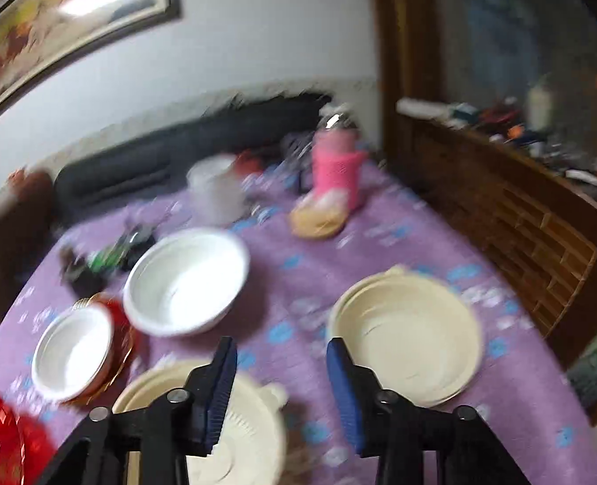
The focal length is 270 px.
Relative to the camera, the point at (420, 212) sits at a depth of 44.3 centimeters.
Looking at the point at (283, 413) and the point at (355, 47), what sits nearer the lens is the point at (283, 413).
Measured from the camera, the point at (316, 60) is 143.3 centimeters away.
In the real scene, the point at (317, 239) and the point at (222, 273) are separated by 16.0 centimeters, point to point.
